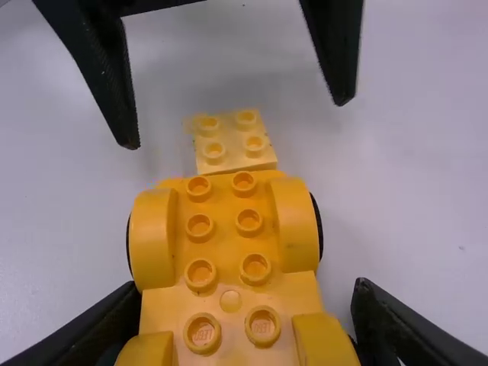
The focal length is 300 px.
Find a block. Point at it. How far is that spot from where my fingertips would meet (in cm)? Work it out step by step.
Where the fingertips would meet: pixel (247, 296), depth ≈ 9.5 cm
Block: pixel (231, 141), depth ≈ 12.5 cm
Ahead = object depth - fingertip depth = 12.5 - 9.5 = 3.0 cm
Right of the fingertips ≈ -0.6 cm
Down from the fingertips ≈ -5.4 cm
Distance = √(ahead² + right² + down²) = √(3.0² + (-0.6)² + (-5.4)²) = 6.2 cm
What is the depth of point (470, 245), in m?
0.114
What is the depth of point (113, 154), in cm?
15.0
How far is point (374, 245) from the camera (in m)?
0.115
